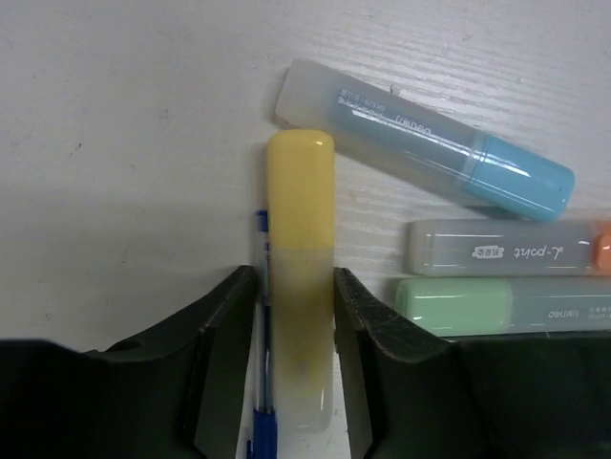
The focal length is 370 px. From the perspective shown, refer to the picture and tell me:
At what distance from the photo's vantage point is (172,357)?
61 mm

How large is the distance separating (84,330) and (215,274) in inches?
2.25

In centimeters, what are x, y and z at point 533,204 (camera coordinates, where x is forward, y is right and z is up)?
(14.2, 8.6, 1.2)

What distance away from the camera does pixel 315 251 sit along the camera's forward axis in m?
0.134

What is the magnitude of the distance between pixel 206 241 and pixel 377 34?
10.4cm

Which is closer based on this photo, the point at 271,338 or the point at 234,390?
the point at 234,390

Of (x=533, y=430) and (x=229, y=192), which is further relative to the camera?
(x=229, y=192)

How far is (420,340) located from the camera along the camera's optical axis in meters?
0.075

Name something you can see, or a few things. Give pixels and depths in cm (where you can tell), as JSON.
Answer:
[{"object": "orange cap", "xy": [603, 251]}, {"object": "light blue marker", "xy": [429, 153], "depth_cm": 13.5}, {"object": "thin blue pen", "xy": [262, 420], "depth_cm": 15.4}, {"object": "yellow marker", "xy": [300, 239], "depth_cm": 13.3}]

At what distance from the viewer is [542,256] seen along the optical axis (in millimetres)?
148

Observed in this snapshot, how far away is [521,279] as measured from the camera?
0.151 m

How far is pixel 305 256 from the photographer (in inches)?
5.28

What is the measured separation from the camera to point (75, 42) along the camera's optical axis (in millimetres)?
133

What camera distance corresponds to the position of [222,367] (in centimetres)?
9.2

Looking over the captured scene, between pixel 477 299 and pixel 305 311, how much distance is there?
0.224ft

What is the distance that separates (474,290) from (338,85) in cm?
9.4

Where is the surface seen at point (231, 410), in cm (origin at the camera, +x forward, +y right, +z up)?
(10.2, -2.1, -4.8)
